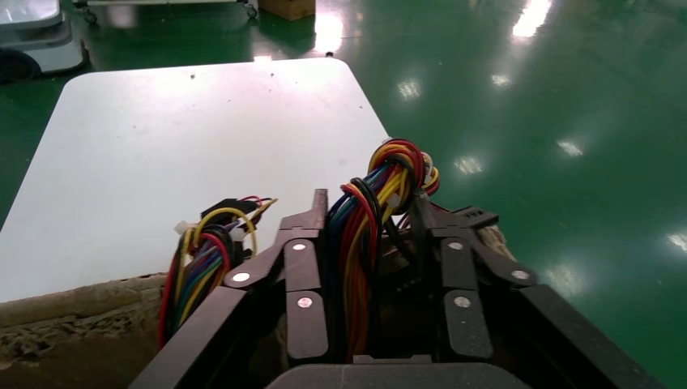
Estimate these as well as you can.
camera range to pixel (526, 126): 1853 millimeters
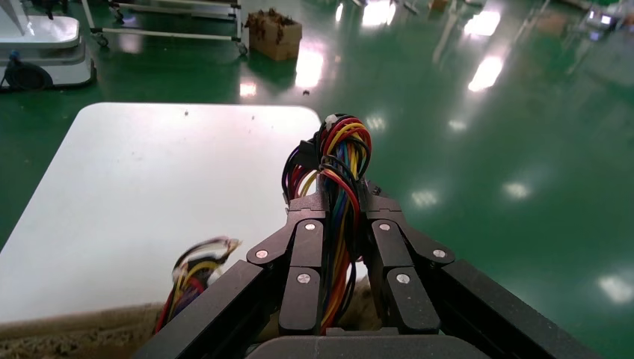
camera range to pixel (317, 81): 2523 millimeters
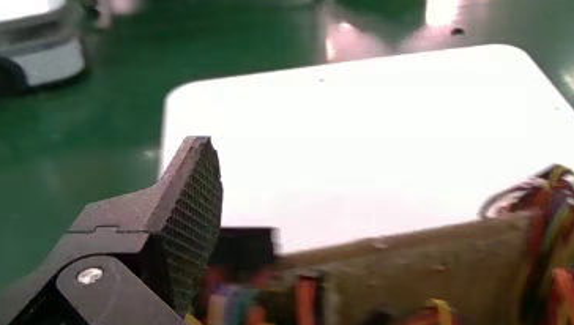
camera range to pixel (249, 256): 370 millimeters
